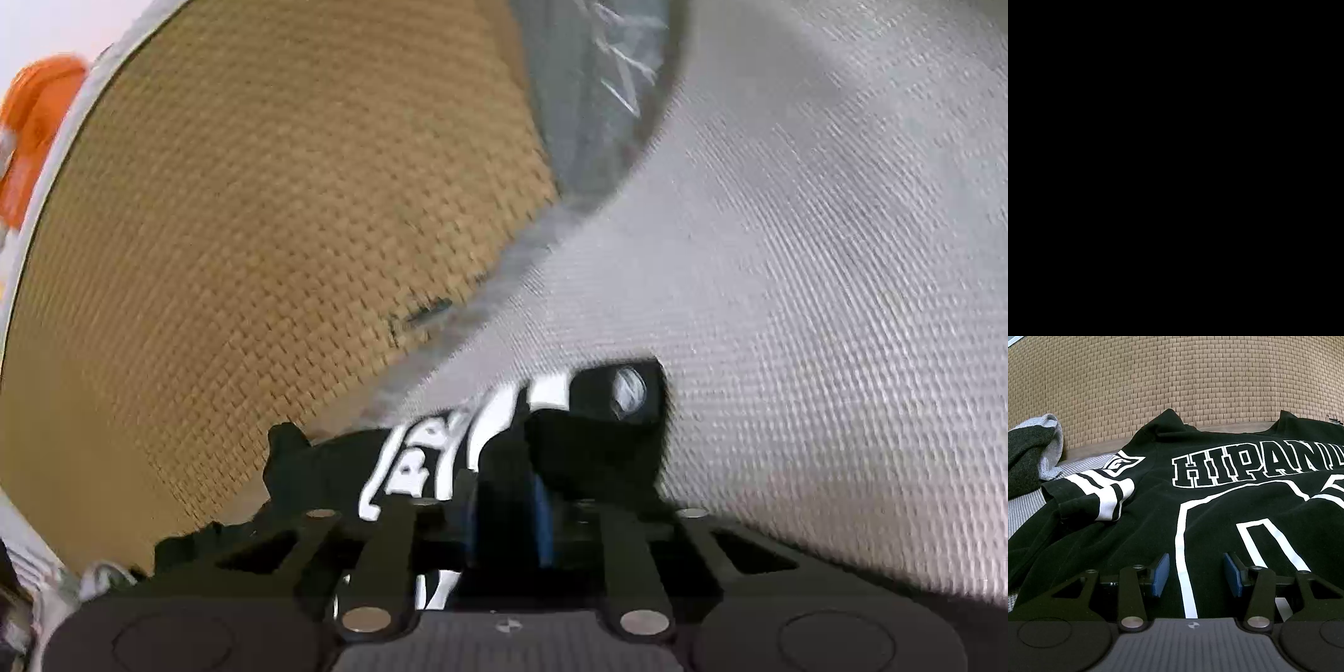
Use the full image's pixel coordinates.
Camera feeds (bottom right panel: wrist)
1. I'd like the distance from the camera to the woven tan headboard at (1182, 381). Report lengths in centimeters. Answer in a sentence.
That's 36.3 cm.
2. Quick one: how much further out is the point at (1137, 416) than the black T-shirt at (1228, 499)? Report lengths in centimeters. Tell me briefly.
By about 20.4 cm.
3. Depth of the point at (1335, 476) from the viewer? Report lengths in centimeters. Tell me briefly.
Maybe 18.1 cm.
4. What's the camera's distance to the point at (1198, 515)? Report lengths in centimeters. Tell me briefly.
17.8 cm from the camera.
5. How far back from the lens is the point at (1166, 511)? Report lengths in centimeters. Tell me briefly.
Roughly 18.7 cm from the viewpoint.
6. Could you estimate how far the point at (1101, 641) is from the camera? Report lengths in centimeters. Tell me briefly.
4.9 cm, roughly.
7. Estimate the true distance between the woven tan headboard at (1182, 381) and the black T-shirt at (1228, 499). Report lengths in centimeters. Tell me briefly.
Somewhere around 29.5 cm.
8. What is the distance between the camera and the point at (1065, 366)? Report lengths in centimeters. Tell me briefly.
Somewhere near 35.4 cm.
